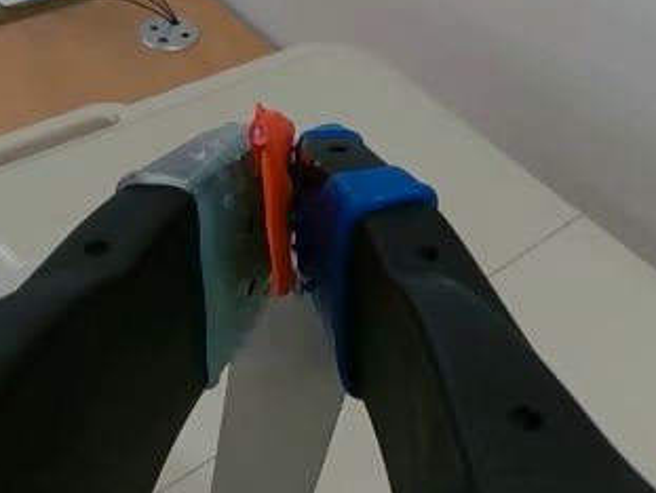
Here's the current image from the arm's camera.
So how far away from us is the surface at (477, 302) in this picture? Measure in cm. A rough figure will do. About 8 centimetres.
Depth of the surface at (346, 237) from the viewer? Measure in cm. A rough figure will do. About 10 centimetres.
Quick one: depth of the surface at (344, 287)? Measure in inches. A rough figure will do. About 4 inches.
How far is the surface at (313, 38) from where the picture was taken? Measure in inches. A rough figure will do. About 39 inches.
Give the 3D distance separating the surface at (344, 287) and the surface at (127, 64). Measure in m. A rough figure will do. About 0.96 metres.
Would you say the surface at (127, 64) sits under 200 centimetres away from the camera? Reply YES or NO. YES.
